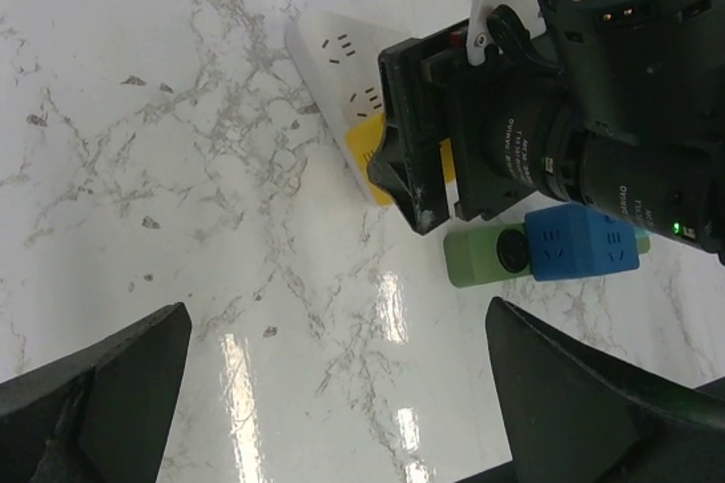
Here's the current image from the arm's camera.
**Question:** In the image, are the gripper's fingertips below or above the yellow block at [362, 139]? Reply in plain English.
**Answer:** The gripper's fingertips appear below the yellow block at [362, 139] in the image.

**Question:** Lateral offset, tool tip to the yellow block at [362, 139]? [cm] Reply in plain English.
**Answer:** Centering the tool tip on the yellow block at [362, 139] calls for a sideways translation of 1.6cm to the right.

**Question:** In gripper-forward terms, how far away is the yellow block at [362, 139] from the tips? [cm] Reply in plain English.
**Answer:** Only counting the approach direction, the yellow block at [362, 139] is forward of the fingertip plane by 20.3cm.

